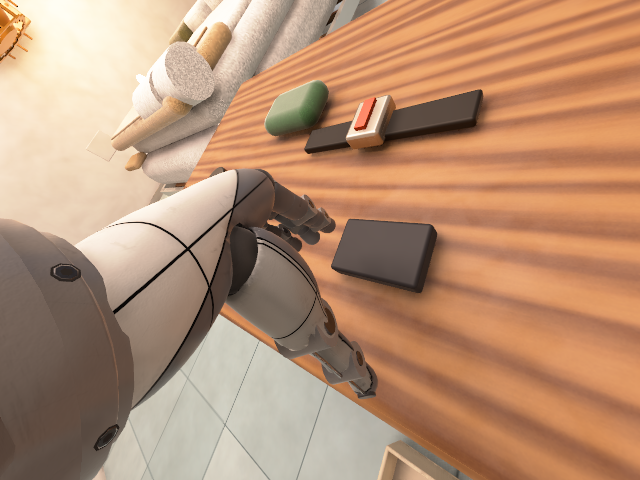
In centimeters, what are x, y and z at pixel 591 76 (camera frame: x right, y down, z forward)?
(24.6, -14.8, 23.0)

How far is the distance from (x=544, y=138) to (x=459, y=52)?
191 mm

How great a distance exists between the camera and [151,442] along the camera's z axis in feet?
5.20

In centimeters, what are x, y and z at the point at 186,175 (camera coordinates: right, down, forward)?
(-107.7, -52.0, 204.8)

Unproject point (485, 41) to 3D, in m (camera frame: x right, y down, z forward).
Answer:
(0.209, -0.250, 0.320)

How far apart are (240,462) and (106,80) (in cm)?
428.9

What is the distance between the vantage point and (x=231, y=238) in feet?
0.27

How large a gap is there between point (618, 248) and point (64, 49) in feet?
15.28

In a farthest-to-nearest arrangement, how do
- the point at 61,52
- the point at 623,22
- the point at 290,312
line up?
the point at 61,52 → the point at 623,22 → the point at 290,312

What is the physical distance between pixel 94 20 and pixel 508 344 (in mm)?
4840

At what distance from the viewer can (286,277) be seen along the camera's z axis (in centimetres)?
9.0

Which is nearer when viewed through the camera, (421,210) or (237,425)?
(421,210)

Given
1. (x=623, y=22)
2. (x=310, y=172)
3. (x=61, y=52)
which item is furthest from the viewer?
(x=61, y=52)

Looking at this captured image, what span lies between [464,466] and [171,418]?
77.29 inches

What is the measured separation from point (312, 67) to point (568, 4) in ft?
1.49

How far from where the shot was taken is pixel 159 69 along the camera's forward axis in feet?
4.04

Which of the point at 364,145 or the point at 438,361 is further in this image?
the point at 364,145

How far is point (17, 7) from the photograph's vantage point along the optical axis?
2612 millimetres

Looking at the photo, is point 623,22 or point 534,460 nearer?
point 534,460

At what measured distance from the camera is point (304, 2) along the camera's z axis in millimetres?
1770

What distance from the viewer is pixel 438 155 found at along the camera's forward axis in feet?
0.95

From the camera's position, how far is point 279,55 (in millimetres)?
1664

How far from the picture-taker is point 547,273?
0.19 m
